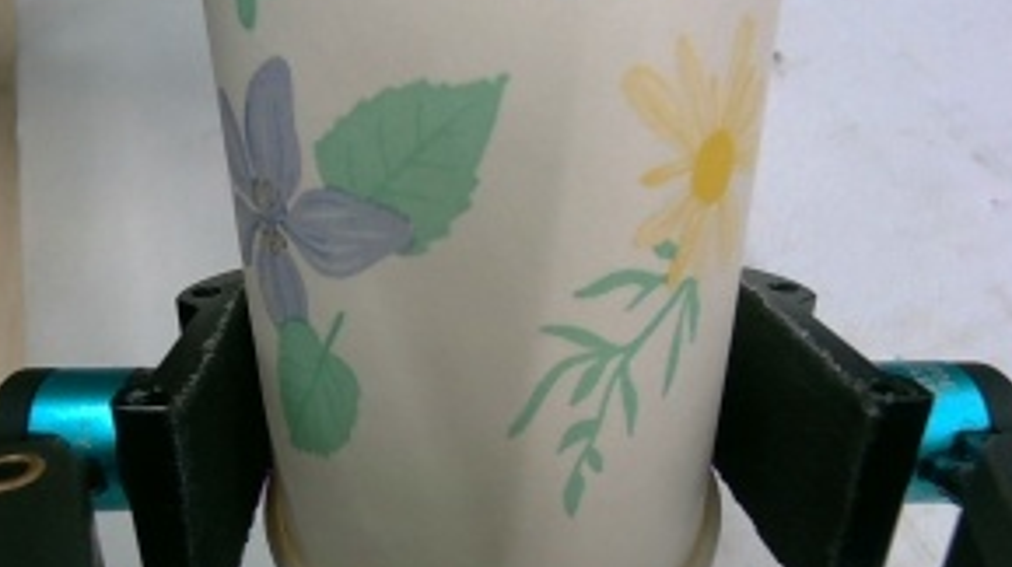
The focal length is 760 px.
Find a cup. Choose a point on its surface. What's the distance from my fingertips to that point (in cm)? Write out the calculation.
Where the fingertips would meet: pixel (486, 407), depth ≈ 11.2 cm
Cup: pixel (491, 295), depth ≈ 6.9 cm
Ahead = object depth - fingertip depth = 6.9 - 11.2 = -4.3 cm
Right of the fingertips ≈ -0.3 cm
Down from the fingertips ≈ -1.3 cm
Total distance = √(ahead² + right² + down²) = √((-4.3)² + (-0.3)² + (-1.3)²) = 4.5 cm
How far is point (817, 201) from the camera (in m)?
0.23
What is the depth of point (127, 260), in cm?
21.8
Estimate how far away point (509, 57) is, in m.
0.06
